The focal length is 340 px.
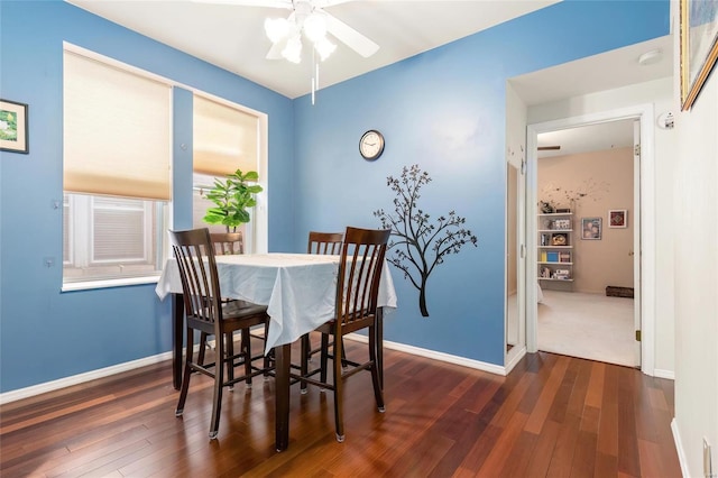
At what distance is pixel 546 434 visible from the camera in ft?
6.09

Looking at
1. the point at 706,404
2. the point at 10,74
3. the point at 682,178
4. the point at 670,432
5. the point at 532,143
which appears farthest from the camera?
the point at 532,143

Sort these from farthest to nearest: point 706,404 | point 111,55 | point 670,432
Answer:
point 111,55 > point 670,432 > point 706,404

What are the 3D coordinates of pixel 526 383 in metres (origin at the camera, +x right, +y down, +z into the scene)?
(1.24, 1.06, 2.53)

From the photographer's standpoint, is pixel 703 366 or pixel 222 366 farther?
pixel 222 366

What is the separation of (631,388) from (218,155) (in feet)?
13.2

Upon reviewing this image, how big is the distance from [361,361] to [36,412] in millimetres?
2170

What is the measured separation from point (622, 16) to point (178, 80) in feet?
11.4

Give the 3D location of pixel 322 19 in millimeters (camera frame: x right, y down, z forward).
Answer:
(-214, -1286, 2008)

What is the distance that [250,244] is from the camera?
395 centimetres

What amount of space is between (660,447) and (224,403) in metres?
2.43

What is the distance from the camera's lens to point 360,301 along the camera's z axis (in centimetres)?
213

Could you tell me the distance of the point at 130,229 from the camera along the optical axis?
301 centimetres

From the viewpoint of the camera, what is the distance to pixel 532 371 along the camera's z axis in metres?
2.74

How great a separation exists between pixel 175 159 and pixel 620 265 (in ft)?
24.2

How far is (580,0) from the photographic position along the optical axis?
7.80ft

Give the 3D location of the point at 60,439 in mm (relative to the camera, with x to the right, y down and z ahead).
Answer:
(-1568, 1050, 1796)

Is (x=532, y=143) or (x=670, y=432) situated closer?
(x=670, y=432)

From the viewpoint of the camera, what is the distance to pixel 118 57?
8.87ft

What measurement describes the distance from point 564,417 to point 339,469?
4.56ft

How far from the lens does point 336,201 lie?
3.81 metres

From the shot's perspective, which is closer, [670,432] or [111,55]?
[670,432]

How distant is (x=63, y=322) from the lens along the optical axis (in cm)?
242
